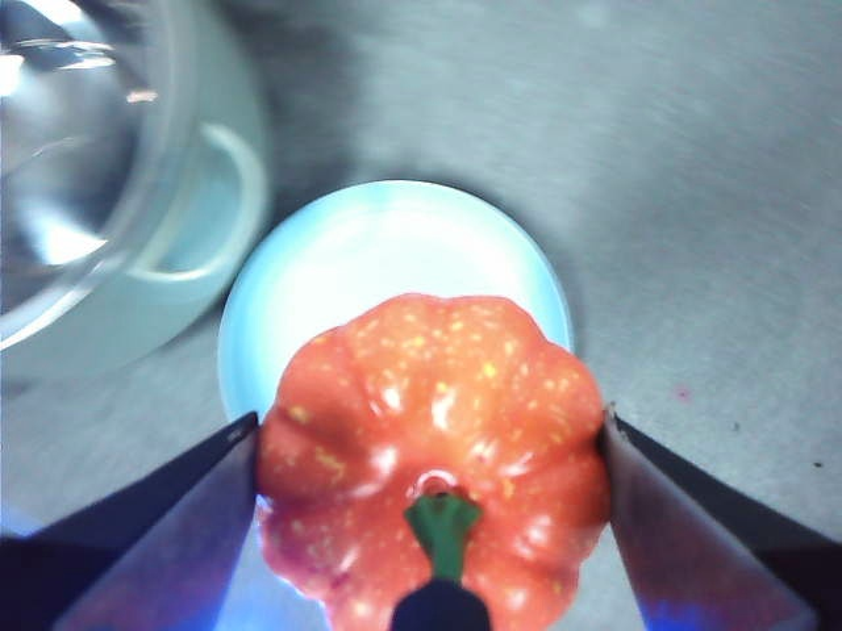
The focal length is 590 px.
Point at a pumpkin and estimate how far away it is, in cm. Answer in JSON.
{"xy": [434, 447], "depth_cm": 11.5}
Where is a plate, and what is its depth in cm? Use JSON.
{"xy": [395, 283], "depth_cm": 36.7}
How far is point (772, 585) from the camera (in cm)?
7.8
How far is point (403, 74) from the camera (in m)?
0.38
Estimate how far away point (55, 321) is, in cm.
24.1
